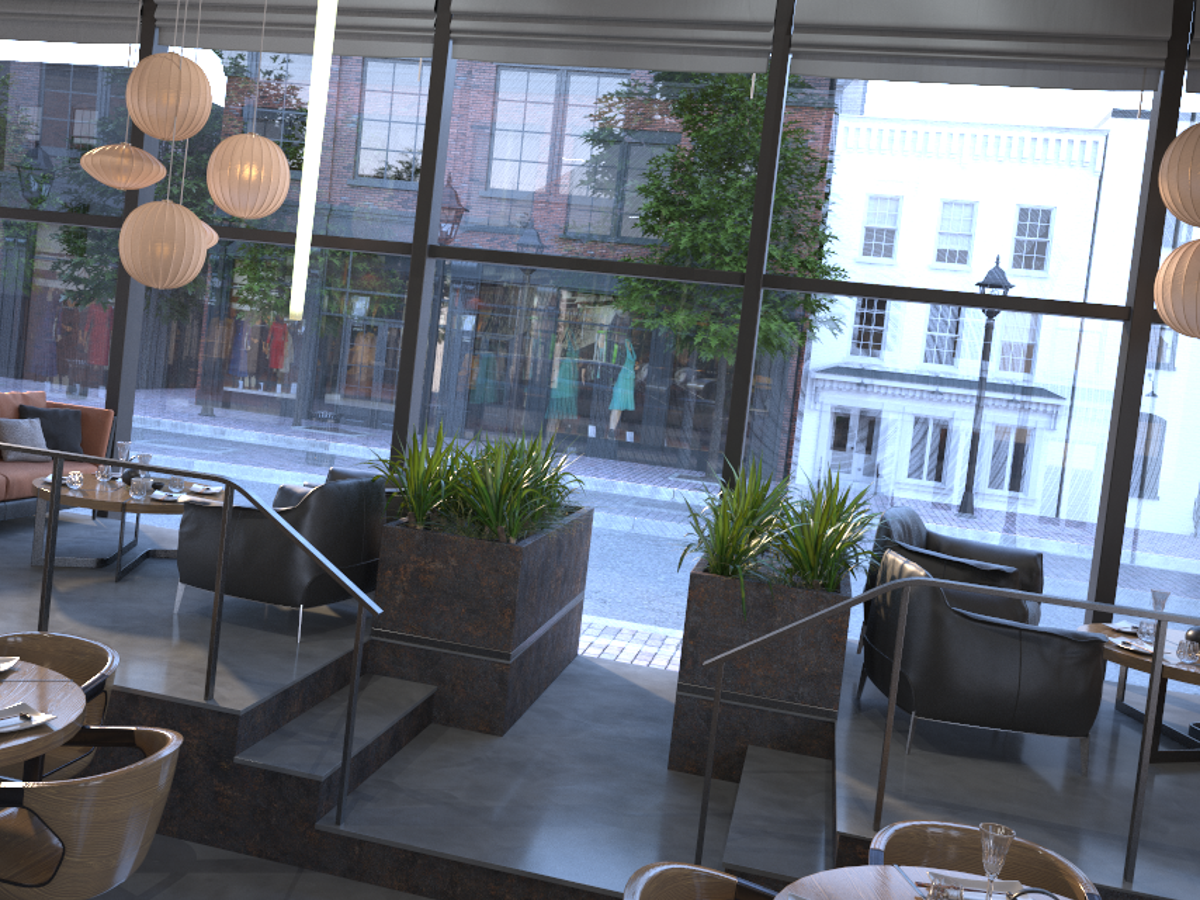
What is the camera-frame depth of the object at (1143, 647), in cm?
548.1
